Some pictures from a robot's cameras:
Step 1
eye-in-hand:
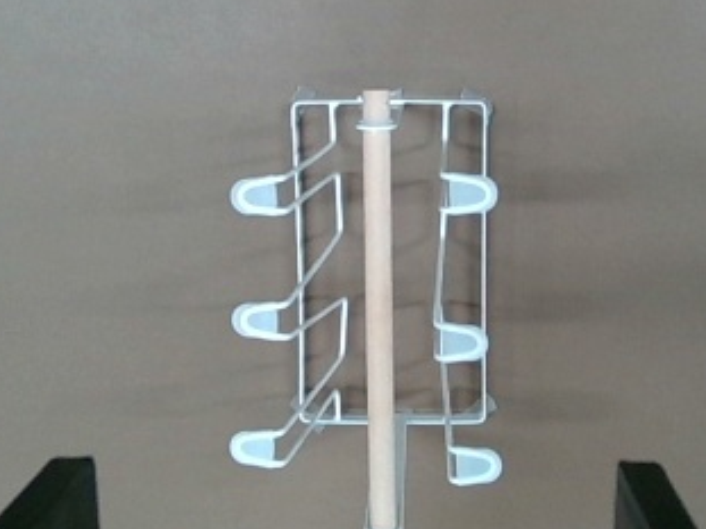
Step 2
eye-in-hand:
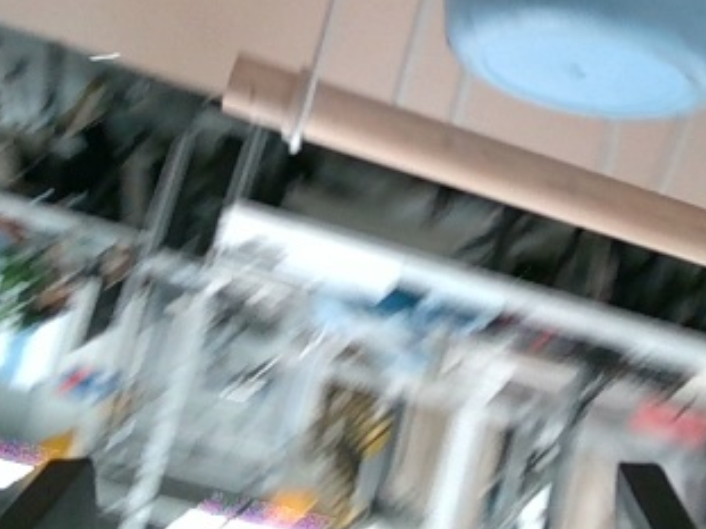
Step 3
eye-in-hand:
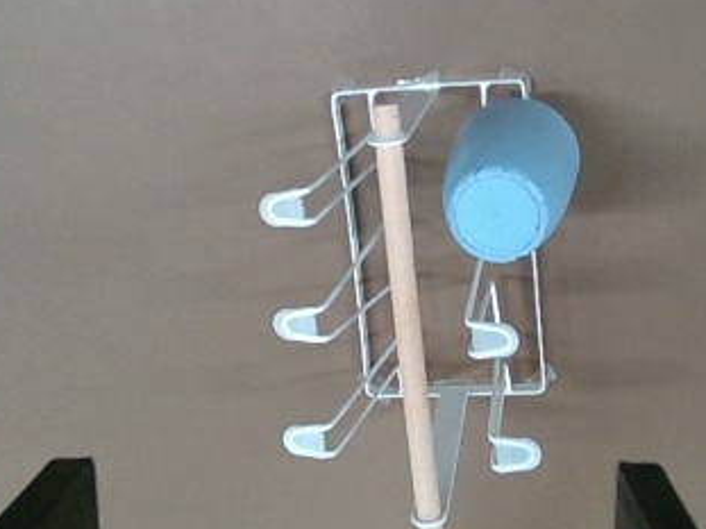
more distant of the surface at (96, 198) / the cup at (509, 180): surface at (96, 198)
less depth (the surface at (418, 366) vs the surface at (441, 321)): surface at (418, 366)
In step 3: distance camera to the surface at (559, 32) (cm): 56.3
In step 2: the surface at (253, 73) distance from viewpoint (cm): 19.3
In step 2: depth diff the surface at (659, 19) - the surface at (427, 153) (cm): -6.7
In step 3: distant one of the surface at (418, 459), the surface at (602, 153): surface at (602, 153)
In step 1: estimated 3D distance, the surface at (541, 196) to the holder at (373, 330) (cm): 21.0
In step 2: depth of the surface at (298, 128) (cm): 19.6
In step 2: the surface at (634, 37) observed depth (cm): 13.6
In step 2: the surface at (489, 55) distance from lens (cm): 15.8
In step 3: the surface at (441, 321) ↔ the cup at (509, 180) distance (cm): 22.7
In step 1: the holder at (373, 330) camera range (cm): 45.0
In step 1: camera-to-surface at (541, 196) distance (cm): 60.2
